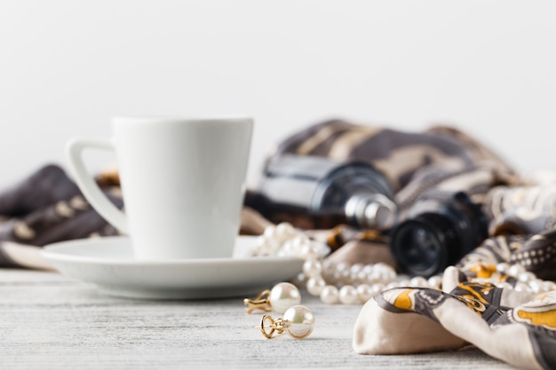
For this image, determine the depth of the black camera lens at pixel (437, 233).
(A) 0.70 m
(B) 0.98 m
A
Width across the pearl earring at pixel (274, 299), please. No need to be exact.
0.01 m
Could you tell me the width of the black camera lens at pixel (437, 233)?
(A) 0.17 m
(B) 0.06 m
(C) 0.10 m
(D) 0.04 m
D
What's the end-to-end length of the white saucer at pixel (169, 273)?
(A) 0.19 m
(B) 0.12 m
(C) 0.31 m
B
width check, the white ceramic cup at pixel (172, 183) vs 0.037 m: is it wider
(A) No
(B) Yes
B
Give me a length estimate for the cup rim at pixel (181, 118).
(A) 0.03 m
(B) 0.07 m
B
